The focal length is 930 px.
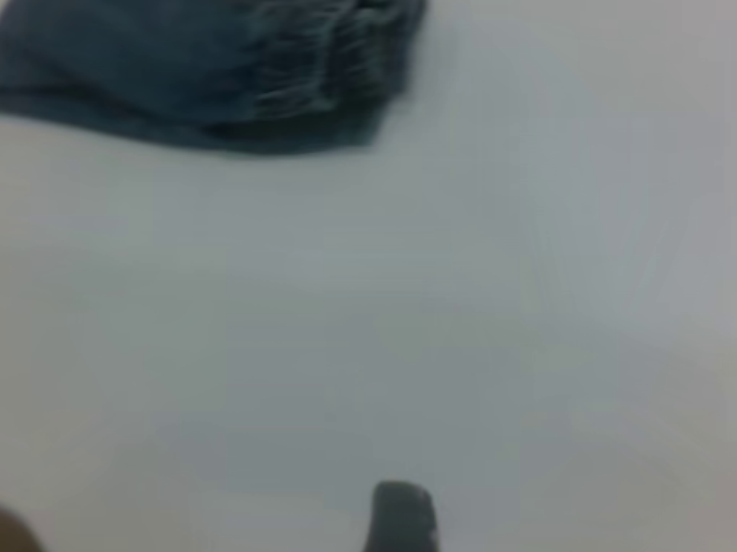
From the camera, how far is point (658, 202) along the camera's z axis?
557 millimetres

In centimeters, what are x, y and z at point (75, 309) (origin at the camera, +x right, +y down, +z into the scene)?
(-16.5, 1.9, 51.7)

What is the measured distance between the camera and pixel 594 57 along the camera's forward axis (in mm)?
627

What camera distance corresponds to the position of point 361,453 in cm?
46.6

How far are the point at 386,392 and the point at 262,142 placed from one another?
19.1cm

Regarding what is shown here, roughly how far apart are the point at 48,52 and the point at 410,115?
24.4cm

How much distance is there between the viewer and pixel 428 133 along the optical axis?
0.587 meters

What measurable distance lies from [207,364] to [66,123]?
0.683 ft

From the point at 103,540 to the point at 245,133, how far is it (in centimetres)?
27.1

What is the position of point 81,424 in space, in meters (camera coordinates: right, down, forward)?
(-0.149, 0.077, 0.477)

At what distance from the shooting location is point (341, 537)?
0.442 metres

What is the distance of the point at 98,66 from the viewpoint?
23.77 inches

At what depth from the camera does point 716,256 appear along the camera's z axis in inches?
21.05

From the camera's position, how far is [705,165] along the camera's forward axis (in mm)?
572

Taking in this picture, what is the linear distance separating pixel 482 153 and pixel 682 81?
14.2 cm

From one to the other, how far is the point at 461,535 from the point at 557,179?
0.231 metres

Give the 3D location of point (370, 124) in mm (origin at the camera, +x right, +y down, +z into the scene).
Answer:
(1, -96, 592)

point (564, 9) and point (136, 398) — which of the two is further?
point (564, 9)

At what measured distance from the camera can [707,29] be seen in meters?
0.640
